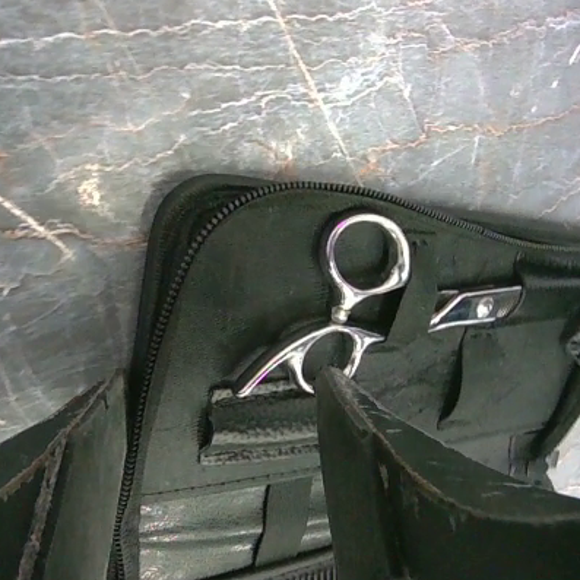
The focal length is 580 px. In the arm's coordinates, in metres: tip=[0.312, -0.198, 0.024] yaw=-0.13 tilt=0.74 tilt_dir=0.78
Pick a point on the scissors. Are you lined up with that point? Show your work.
Scissors: at (459, 308)
Going straight down, the gripper lands at: (206, 370)
Error right in the picture ≈ 0.092 m
Error up in the picture ≈ 0.005 m
Picture right, in the arm's axes = (cos(yaw), sin(yaw)) = (cos(-0.13), sin(-0.13)) = (0.992, -0.130)
Picture up, in the arm's axes = (-sin(yaw), cos(yaw)) = (0.130, 0.992)
Move = error right × picture right + error up × picture up = 0.092 × (0.992, -0.130) + 0.005 × (0.130, 0.992) = (0.092, -0.007) m
Goal = tip + move = (0.312, -0.198) + (0.092, -0.007) = (0.404, -0.205) m
Length of the move = √(0.092² + (-0.007)²) = 0.092 m
Lined up (within 0.02 m)? 0.092 ≥ 0.02, so no
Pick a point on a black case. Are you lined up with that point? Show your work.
Black case: at (235, 276)
Going straight down, the gripper lands at: (206, 370)
Error right in the picture ≈ 0.009 m
Error up in the picture ≈ 0.025 m
Picture right, in the arm's axes = (cos(yaw), sin(yaw)) = (cos(-0.13), sin(-0.13)) = (0.992, -0.130)
Picture up, in the arm's axes = (-sin(yaw), cos(yaw)) = (0.130, 0.992)
Move = error right × picture right + error up × picture up = 0.009 × (0.992, -0.130) + 0.025 × (0.130, 0.992) = (0.012, 0.024) m
Goal = tip + move = (0.312, -0.198) + (0.012, 0.024) = (0.324, -0.174) m
Length of the move = √(0.012² + 0.024²) = 0.027 m
Lined up (within 0.02 m)? 0.027 ≥ 0.02, so no
